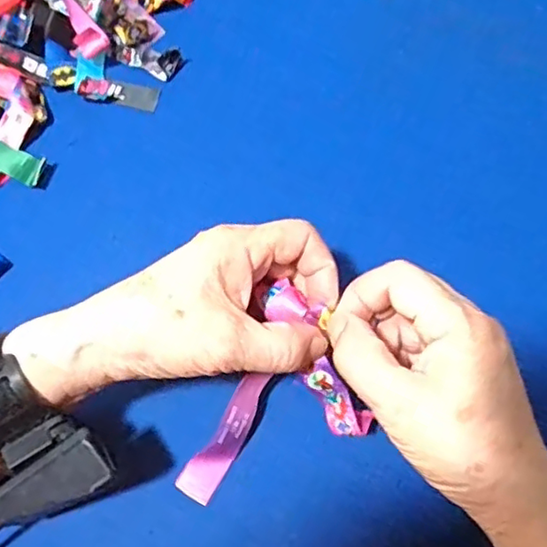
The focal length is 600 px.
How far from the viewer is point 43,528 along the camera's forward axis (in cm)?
33.7

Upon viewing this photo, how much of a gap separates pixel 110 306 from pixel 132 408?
0.091 m

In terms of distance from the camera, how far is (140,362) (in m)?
0.288

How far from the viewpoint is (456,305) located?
28.4 cm

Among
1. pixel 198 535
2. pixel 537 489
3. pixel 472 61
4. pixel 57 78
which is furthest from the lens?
pixel 472 61

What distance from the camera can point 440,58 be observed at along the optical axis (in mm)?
486

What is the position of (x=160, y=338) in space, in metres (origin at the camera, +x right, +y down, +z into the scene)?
(-0.053, 0.030, 0.283)

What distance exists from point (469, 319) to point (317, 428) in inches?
4.85

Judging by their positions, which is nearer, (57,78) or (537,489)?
(537,489)

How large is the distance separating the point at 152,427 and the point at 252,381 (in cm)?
7.0

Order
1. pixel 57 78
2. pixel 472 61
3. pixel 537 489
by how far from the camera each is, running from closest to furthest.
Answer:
pixel 537 489 → pixel 57 78 → pixel 472 61

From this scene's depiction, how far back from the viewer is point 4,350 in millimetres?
293

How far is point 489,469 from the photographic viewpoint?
26.5cm

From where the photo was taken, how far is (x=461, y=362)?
0.274 m

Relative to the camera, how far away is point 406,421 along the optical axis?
278mm

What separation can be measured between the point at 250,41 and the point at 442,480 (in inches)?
13.93

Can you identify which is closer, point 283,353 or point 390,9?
point 283,353

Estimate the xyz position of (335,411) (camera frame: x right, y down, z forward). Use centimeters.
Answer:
(3.5, 7.8, 34.3)

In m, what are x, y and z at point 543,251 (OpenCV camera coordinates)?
(0.189, -0.015, 0.421)

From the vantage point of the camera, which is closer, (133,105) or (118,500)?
(118,500)

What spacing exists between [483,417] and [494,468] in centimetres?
2.2

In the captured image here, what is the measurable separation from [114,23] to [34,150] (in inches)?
4.68

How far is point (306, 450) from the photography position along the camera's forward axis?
0.355 metres
